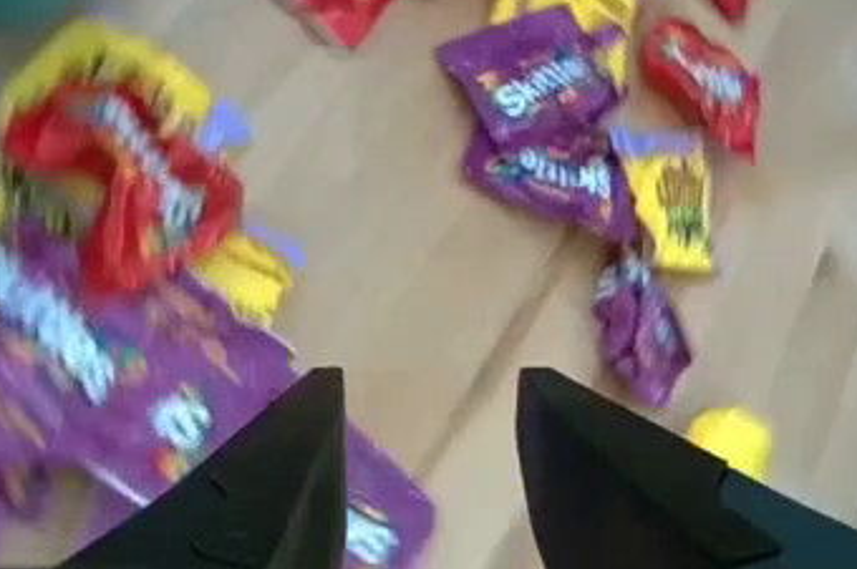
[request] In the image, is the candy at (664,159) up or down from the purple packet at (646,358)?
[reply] Up
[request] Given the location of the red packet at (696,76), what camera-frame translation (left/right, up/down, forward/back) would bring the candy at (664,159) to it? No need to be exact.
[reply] 28 mm right, 48 mm up, 29 mm forward
